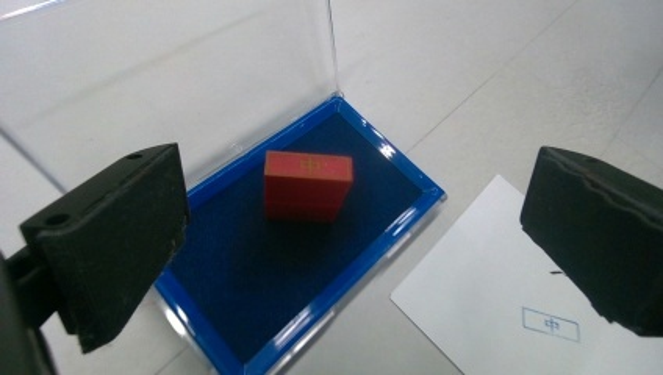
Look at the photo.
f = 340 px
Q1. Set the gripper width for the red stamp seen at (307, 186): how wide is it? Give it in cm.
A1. 3.3 cm

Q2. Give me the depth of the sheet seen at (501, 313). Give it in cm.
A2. 16.9 cm

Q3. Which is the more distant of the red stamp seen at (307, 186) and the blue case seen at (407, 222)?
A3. the blue case

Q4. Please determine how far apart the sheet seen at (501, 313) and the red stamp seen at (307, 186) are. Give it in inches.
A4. 4.7 in

